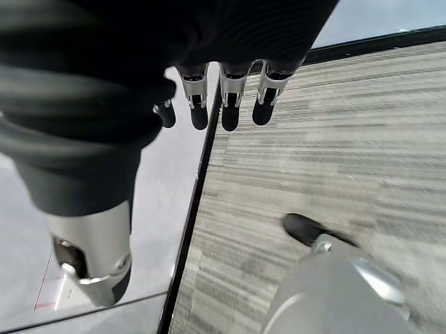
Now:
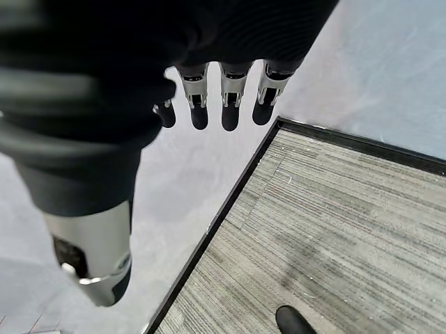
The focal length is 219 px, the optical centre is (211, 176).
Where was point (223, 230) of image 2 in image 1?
[210, 173]
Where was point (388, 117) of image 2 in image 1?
hidden
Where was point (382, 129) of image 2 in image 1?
hidden
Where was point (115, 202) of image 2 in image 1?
on the gripper
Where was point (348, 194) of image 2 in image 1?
[293, 99]
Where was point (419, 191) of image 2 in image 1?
[341, 72]
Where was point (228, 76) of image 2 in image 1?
on the gripper
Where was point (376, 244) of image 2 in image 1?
[323, 124]
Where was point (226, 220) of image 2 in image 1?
[209, 165]
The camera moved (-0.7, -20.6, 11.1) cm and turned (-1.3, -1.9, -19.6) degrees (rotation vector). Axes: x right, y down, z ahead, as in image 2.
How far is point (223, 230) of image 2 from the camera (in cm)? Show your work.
In image 1: (210, 173)
Lens distortion: small
Without the rotation = (210, 173) rotated by (1.3, 1.9, 19.6) degrees = (219, 169)
Parallax in y = 169 - 230 = -61 px
Pixels from centre = 169 - 176 = -7 px
Depth = (focal length * move down - pixels from centre * move ahead) / parallax = (219 * (-20.6) - (-7) * 11.1) / (-61) = (-4511.4 - (-77.7)) / (-61) = -4433.7 / (-61) = 72.7 cm
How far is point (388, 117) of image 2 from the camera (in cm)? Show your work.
In image 1: hidden, so can't triangulate
Depth ≈ 45.8 cm
